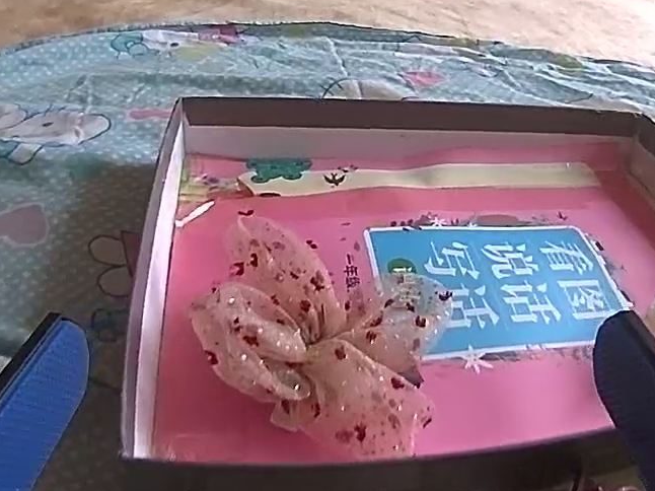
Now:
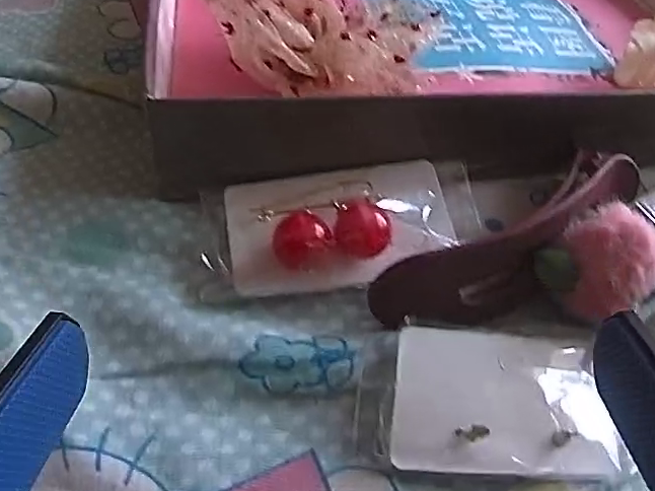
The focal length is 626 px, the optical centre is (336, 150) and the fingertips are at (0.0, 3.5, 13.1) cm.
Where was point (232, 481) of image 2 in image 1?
out of view
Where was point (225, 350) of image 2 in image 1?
out of view
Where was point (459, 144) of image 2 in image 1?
[452, 475]
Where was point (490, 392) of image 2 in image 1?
out of view
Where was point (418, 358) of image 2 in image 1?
out of view
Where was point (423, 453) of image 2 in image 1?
out of view
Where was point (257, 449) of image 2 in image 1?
out of view
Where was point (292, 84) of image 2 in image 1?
[280, 407]
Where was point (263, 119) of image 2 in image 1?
[244, 474]
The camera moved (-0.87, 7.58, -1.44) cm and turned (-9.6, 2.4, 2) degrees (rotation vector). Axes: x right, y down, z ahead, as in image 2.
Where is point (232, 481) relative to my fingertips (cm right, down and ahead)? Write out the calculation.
Same point in image 1: out of view, so can't triangulate
Depth ≈ 13.5 cm
Right of the camera ≈ -2.5 cm
Down from the camera ≈ 8.0 cm
From the fingertips = (right, down, depth) - fingertips = (-2.5, 8.0, 13.5) - (0.0, 3.5, 13.1) = (-2.5, 4.5, 0.4) cm
Between the fingers? no
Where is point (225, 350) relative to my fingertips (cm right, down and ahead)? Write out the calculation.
Same point in image 1: out of view, so can't triangulate
Depth ≈ 15.8 cm
Right of the camera ≈ -2.9 cm
Down from the camera ≈ 5.3 cm
From the fingertips = (right, down, depth) - fingertips = (-2.9, 5.3, 15.8) - (0.0, 3.5, 13.1) = (-2.9, 1.8, 2.7) cm
Between the fingers? no
